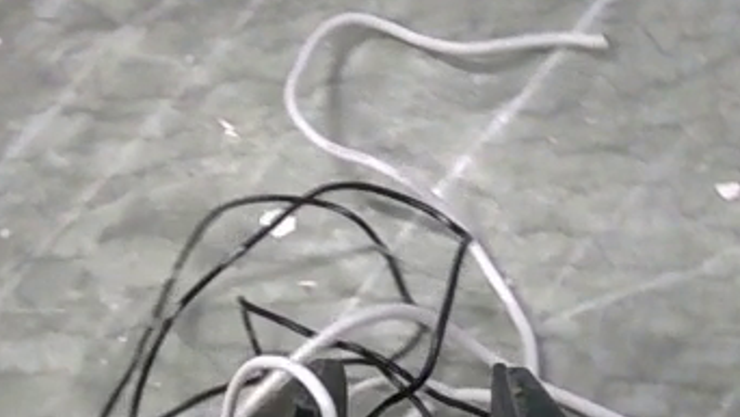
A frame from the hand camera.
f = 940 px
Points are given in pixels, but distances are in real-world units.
| direct distance the spot at (624, 415)–the spot at (299, 348) | 7.0 cm |
| the spot at (531, 202) depth estimate | 19.6 cm |
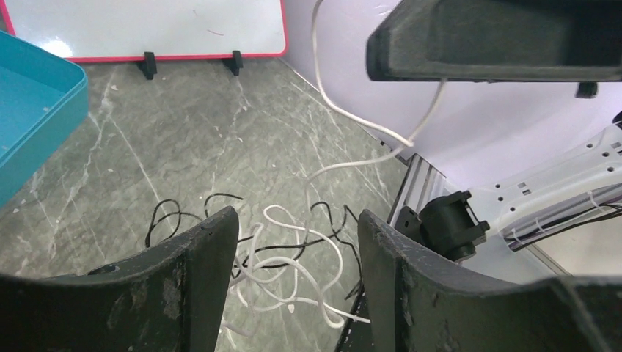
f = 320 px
| direct distance the spot at (337, 161)–the spot at (476, 34) | 49.8 cm |
| the spot at (395, 236) depth estimate | 10.9 cm |
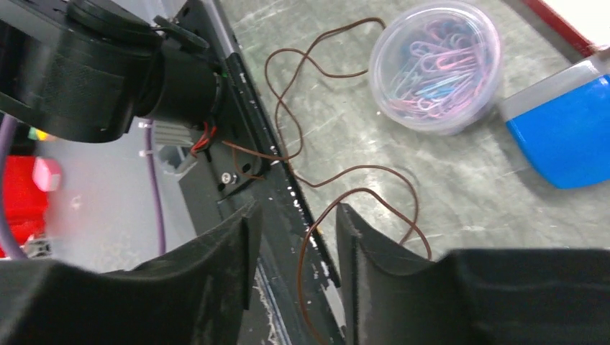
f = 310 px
| direct distance the spot at (548, 128)–the spot at (313, 267) | 17.1 cm |
| the spot at (129, 44) depth estimate | 19.3 cm |
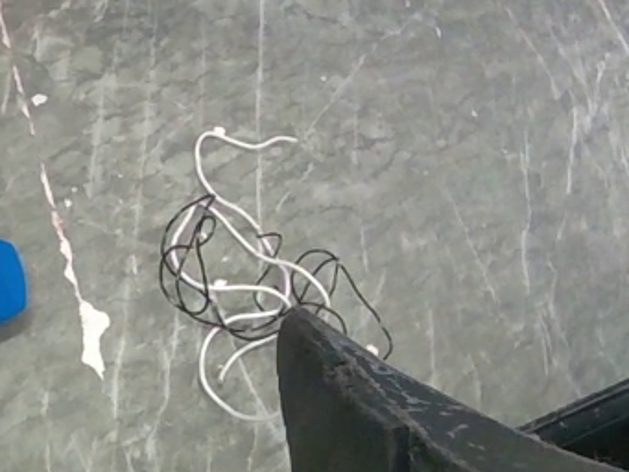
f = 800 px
| direct distance the spot at (28, 279)–the spot at (349, 356) | 29.8 cm |
| the spot at (13, 181) depth estimate | 38.8 cm |
